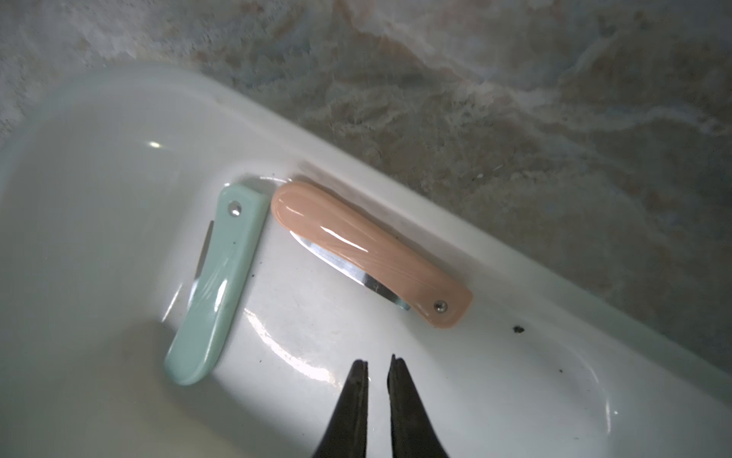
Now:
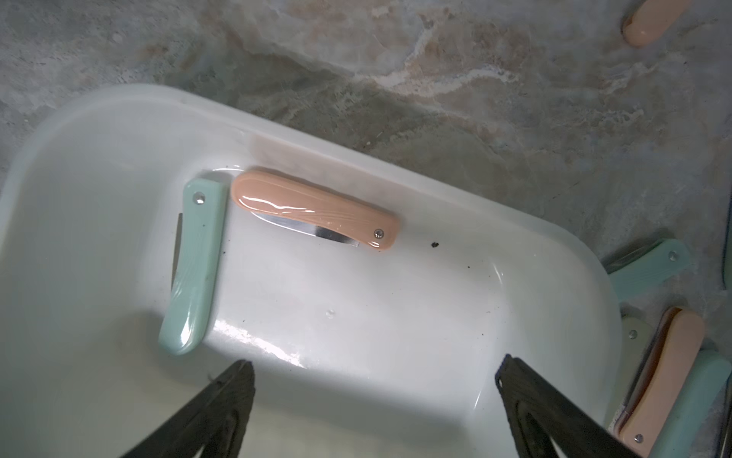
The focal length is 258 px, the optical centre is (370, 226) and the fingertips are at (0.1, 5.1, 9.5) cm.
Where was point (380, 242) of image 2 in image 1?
[439, 317]
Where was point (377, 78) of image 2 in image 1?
[513, 93]
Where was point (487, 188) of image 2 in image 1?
[635, 277]
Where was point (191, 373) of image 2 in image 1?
[193, 407]
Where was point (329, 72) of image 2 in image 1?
[451, 73]
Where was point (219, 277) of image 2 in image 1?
[241, 304]
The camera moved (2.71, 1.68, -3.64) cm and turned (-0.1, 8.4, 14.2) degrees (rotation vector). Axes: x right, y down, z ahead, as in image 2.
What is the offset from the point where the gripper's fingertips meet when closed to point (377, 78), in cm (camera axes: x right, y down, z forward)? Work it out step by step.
Match in image 1: (513, 93)
Lens distortion: small
Without the rotation = (513, 93) rotated by (0.1, -8.4, -14.2) degrees = (434, 75)
Shift in x = 434 - 377 = 57 px
Pixels from centre = 434 - 370 = 64 px
Depth = (focal length * move right - pixels from centre * move ahead) / shift = (258 * 2.71 - 64 * (-3.64)) / 57 = (699.18 - (-232.96)) / 57 = 932.14 / 57 = 16.4 cm
Right of the camera ≈ 0.4 cm
Down from the camera ≈ -8.8 cm
From the fingertips = (right, down, depth) - fingertips = (0.4, -8.8, 16.4) - (0.1, 5.1, 9.5) = (0.3, -13.9, 6.9) cm
Between the fingers? no
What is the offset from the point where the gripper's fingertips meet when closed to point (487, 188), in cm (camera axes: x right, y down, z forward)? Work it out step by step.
Match in image 1: (635, 277)
Lens distortion: small
Without the rotation = (635, 277) rotated by (0.1, -8.4, -14.2) degrees = (571, 216)
Shift in x = 571 - 487 = 84 px
Pixels from centre = 571 - 370 = 201 px
Depth = (focal length * move right - pixels from centre * move ahead) / shift = (258 * 2.71 - 201 * (-3.64)) / 84 = (699.18 - (-731.64)) / 84 = 1430.82 / 84 = 17.0 cm
Right of the camera ≈ 7.7 cm
Down from the camera ≈ -2.3 cm
From the fingertips = (right, down, depth) - fingertips = (7.7, -2.3, 17.0) - (0.1, 5.1, 9.5) = (7.6, -7.4, 7.5) cm
Between the fingers? no
